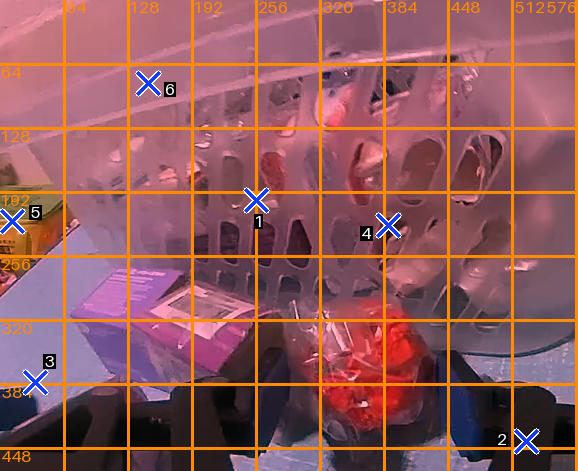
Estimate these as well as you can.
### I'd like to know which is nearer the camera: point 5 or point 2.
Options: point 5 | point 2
point 2

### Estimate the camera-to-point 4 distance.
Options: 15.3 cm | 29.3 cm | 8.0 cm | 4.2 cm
15.3 cm

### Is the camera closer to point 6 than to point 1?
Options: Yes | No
Yes

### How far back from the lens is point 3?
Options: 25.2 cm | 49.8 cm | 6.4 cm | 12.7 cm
25.2 cm

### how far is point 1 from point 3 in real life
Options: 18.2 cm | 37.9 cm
18.2 cm

